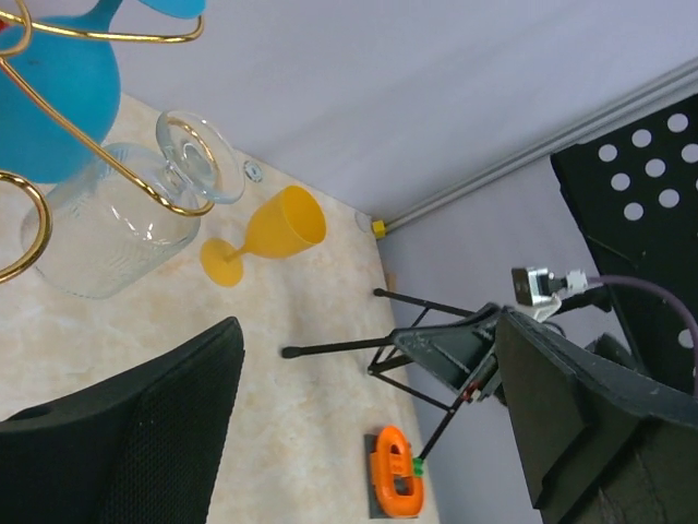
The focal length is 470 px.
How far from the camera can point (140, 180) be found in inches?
8.61

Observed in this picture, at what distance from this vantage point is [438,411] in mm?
993

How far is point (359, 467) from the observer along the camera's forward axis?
0.752 metres

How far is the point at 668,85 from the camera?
0.828 metres

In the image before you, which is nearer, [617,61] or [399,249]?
[617,61]

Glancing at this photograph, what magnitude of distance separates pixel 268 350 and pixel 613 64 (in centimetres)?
74.9

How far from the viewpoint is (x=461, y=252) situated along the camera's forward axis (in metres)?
1.040

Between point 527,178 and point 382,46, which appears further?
point 527,178

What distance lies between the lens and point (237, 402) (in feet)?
2.034

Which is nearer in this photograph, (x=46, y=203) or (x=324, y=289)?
(x=46, y=203)

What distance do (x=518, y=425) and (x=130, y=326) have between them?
1.684 feet

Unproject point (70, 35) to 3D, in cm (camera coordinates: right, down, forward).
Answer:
(-13.3, -10.8, 23.1)

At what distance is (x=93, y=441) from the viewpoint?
0.227 ft

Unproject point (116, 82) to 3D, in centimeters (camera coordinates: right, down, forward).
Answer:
(-15.1, -11.7, 31.3)

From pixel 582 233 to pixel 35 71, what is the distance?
58.8 cm

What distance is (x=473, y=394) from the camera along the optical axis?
43.1cm

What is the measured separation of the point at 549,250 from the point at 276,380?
0.594 metres
